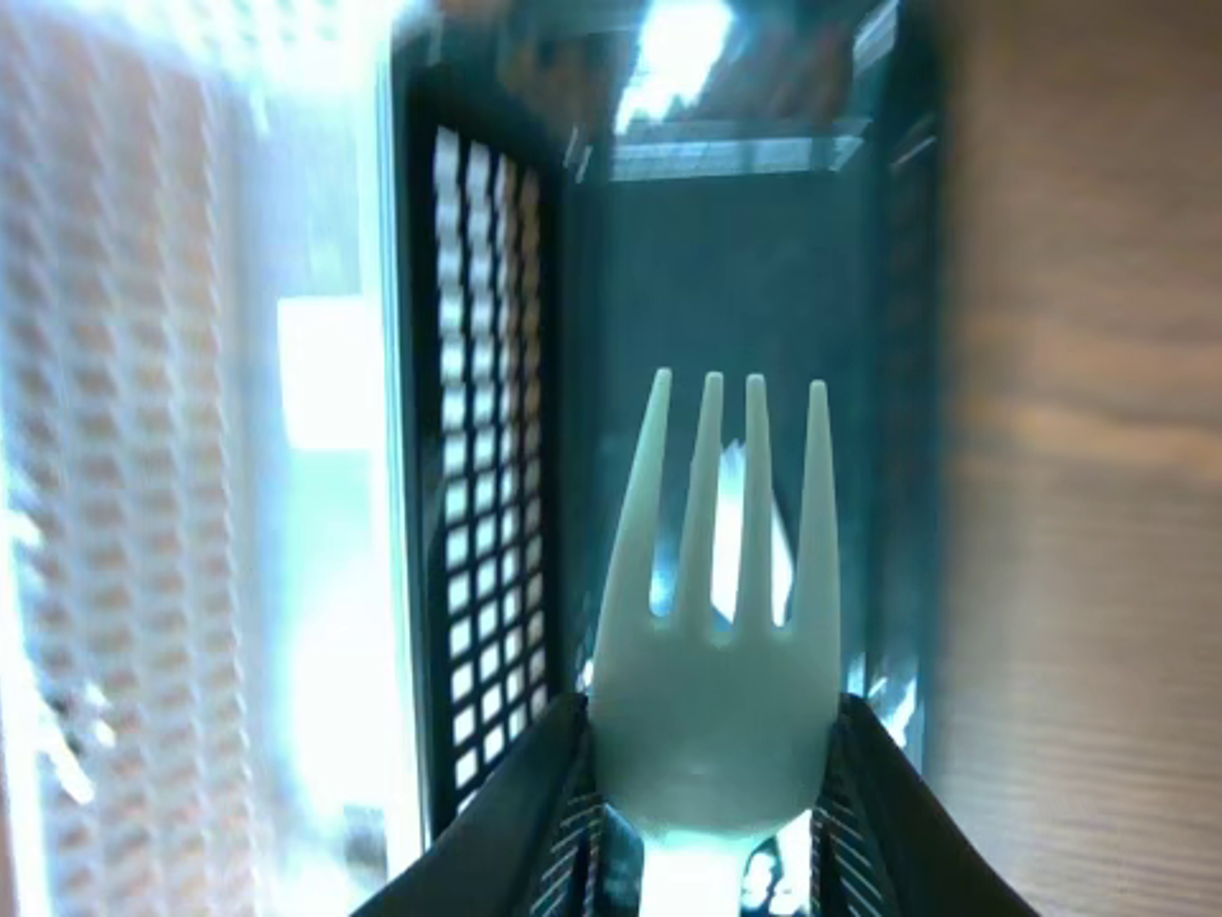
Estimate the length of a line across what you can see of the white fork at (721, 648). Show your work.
Real size ≈ 2.5 cm
Opposite edges: (599, 638), (837, 658)
Size in pixels = √((837 - 599)² + (658 - 638)²) = 239 px
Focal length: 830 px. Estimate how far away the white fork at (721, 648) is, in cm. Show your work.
Depth = focal length · real size / size in pixels = 830 · 2.5 / 239 = 8.7 cm
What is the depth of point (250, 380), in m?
0.29
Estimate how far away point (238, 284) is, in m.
0.29
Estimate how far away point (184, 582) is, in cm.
27.1
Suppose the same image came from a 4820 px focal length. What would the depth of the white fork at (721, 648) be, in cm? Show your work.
Depth = focal length · real size / size in pixels = 4820 · 2.5 / 239 = 50.4 cm
